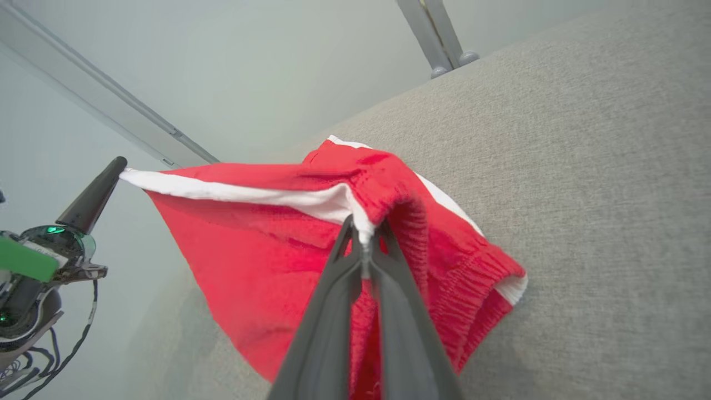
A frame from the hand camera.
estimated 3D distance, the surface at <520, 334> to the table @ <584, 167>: 4.0 in.
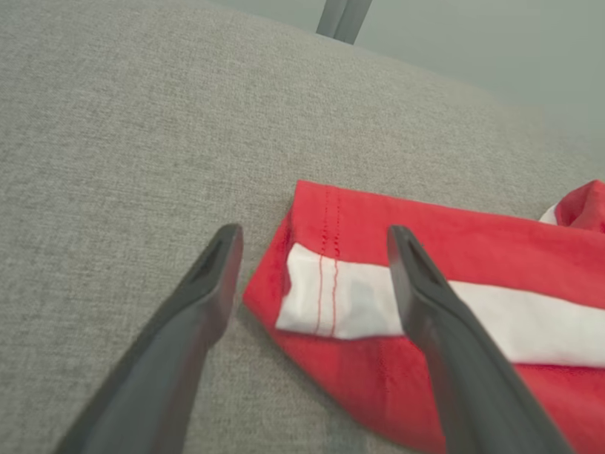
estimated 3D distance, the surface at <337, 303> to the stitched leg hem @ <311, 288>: 0.4 in.
